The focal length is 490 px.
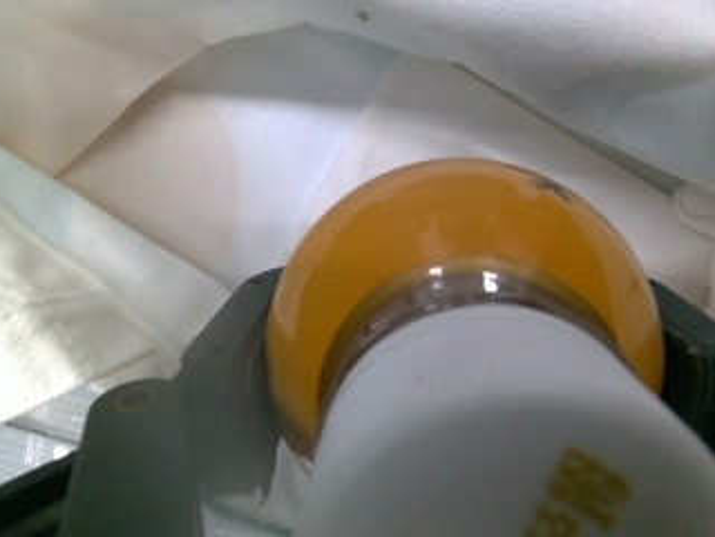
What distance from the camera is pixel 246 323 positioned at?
0.09 meters

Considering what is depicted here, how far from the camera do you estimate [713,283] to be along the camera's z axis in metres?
0.15

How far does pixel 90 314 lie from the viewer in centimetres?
13.3

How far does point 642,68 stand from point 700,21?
0.045ft

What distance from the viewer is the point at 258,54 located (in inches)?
7.81

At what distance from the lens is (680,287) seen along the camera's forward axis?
0.18 meters

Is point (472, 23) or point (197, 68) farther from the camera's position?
point (197, 68)

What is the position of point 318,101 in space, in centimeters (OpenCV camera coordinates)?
(-1.5, -6.7, 19.8)

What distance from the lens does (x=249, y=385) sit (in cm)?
8.0

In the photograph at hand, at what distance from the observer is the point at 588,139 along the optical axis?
181 millimetres

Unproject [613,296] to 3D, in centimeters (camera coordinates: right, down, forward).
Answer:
(4.2, 0.5, 7.6)

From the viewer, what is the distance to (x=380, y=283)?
76 millimetres

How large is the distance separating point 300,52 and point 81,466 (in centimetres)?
17.5

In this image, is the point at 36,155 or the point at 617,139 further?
the point at 36,155

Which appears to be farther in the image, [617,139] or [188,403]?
[617,139]

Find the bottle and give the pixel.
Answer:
(465,370)

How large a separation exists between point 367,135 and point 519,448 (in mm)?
165

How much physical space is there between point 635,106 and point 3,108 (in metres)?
0.19
